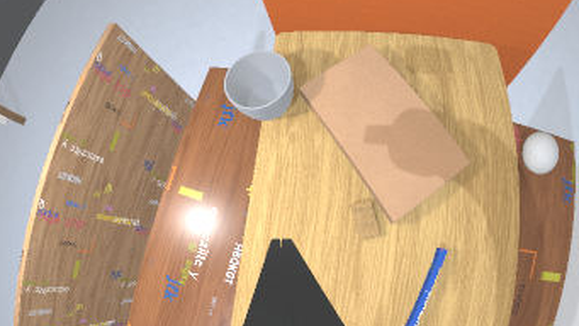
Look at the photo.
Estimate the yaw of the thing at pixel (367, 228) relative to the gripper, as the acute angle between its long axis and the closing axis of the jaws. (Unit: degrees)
79

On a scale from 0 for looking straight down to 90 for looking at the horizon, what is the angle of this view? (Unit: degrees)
19

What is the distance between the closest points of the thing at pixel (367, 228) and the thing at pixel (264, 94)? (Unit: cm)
17.7

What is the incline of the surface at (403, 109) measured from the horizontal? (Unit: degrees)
0

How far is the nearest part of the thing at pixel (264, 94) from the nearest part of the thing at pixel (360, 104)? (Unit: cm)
0.8

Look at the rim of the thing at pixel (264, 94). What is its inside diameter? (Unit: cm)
10.0

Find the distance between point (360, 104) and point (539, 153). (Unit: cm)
29.7

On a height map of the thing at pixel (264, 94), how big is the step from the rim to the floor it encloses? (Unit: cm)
7.1

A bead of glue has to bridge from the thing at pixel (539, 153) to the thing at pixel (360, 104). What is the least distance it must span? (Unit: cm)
10.6

